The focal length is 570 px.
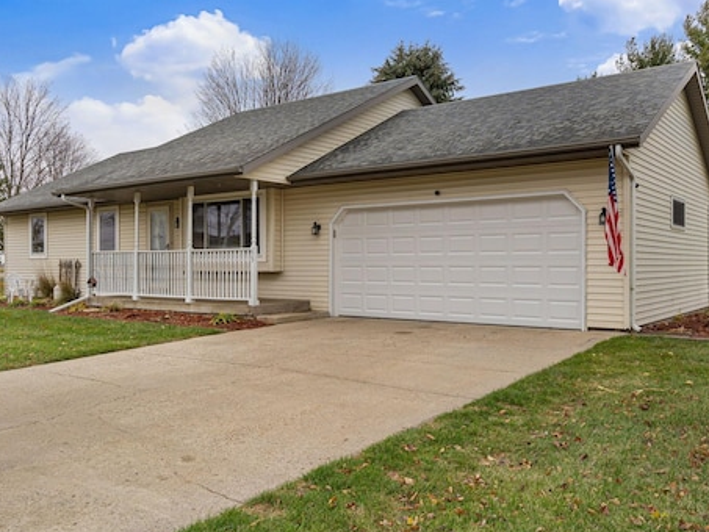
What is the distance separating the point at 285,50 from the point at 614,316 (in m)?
23.9

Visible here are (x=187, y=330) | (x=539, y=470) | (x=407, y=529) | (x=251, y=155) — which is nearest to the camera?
(x=407, y=529)

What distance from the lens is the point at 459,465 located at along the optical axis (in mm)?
3484

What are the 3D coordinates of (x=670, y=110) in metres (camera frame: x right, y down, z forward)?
(5.94, -2.93, 10.70)

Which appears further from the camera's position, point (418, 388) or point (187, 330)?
point (187, 330)

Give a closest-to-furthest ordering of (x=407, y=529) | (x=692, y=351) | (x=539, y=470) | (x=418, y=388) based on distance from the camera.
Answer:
(x=407, y=529) < (x=539, y=470) < (x=418, y=388) < (x=692, y=351)

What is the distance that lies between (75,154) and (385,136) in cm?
2577

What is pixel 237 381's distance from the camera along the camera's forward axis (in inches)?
233

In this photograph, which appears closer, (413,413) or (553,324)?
(413,413)

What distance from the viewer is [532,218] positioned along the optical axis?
9.56m

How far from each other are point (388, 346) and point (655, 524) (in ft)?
17.4

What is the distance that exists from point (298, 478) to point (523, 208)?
7.44 metres

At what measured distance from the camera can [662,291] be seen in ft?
34.3

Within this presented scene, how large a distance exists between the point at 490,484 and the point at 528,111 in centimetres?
941

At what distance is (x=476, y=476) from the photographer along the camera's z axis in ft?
10.9

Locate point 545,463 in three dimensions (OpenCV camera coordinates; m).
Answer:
(1.16, 1.20, 3.49)

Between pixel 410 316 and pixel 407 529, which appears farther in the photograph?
pixel 410 316

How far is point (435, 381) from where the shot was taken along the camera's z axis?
5818mm

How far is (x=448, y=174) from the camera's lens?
1031 cm

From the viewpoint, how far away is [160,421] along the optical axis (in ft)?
14.8

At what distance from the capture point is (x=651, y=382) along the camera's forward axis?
5569 millimetres

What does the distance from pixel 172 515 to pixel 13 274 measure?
18.5m

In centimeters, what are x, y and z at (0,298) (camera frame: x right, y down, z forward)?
(-1061, 96, 1727)
